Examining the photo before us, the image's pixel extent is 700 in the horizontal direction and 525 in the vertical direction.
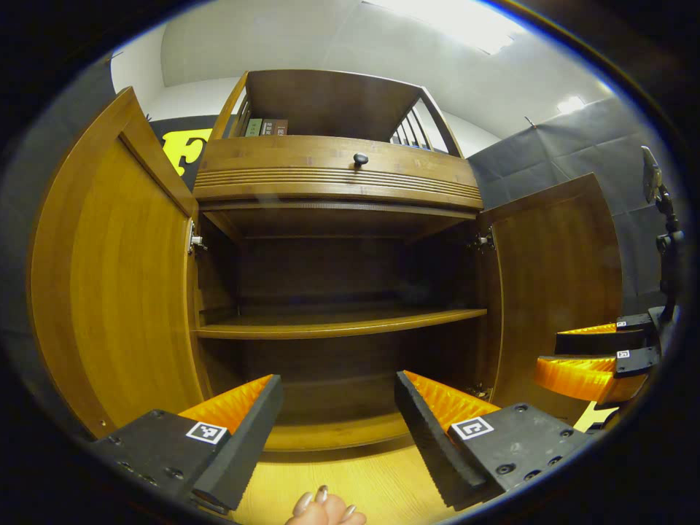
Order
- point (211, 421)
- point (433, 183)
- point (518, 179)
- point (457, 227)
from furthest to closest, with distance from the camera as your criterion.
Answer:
point (518, 179)
point (457, 227)
point (433, 183)
point (211, 421)

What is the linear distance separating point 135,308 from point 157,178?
14.8cm

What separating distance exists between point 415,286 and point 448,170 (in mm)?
441

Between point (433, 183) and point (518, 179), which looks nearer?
point (433, 183)

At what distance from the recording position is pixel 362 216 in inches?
18.02

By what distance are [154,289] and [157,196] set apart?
0.363 feet

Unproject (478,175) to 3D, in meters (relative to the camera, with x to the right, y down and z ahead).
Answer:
(0.770, -0.582, 1.144)

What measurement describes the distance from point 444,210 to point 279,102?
0.678 m

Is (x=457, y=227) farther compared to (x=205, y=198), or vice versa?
(x=457, y=227)

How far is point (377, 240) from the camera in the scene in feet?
2.504

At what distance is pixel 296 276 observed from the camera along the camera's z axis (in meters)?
0.698

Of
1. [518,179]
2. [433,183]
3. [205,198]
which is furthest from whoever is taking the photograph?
[518,179]

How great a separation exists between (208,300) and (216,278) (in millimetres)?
79

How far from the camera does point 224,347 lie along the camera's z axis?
1.423 ft

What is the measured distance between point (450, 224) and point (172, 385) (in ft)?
2.077

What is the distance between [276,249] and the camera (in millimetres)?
691

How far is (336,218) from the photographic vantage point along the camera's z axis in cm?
46.9

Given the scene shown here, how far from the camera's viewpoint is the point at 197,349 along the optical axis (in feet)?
0.913

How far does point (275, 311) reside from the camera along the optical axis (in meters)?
0.675

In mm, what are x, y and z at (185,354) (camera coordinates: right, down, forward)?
(-219, 142, 233)

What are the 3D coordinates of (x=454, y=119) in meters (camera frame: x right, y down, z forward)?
(1.022, -1.526, 1.660)

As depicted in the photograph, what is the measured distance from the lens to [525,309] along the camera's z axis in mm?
330

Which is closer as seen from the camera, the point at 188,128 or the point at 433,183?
the point at 433,183
